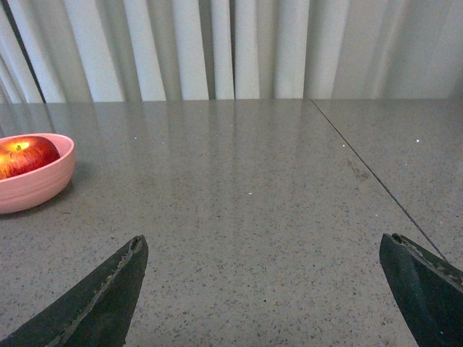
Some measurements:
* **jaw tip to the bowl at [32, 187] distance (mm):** 292
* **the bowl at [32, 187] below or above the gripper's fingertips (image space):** above
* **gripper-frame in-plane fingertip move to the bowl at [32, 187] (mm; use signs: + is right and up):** (-216, -89)
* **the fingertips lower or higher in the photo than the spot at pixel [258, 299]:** higher
